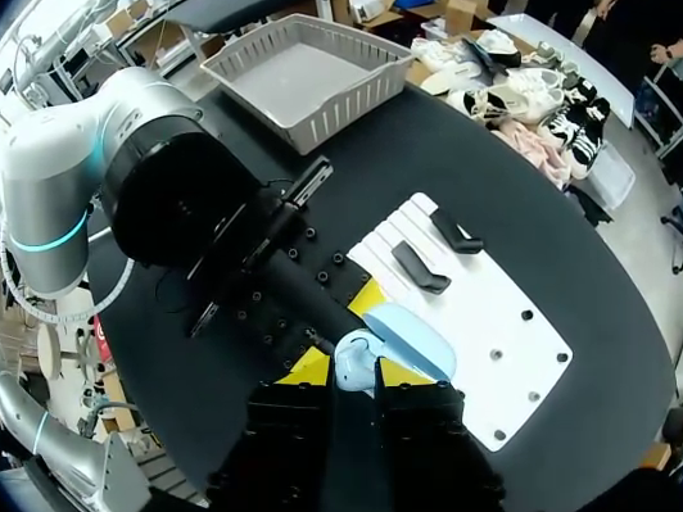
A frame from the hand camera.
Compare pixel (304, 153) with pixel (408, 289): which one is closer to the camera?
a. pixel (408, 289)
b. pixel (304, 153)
a
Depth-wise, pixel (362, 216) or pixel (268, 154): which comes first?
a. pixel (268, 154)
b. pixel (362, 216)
b
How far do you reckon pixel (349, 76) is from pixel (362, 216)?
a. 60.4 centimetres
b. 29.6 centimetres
b
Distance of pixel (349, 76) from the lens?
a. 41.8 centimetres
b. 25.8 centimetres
a
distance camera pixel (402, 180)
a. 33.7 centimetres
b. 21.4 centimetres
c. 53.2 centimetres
a
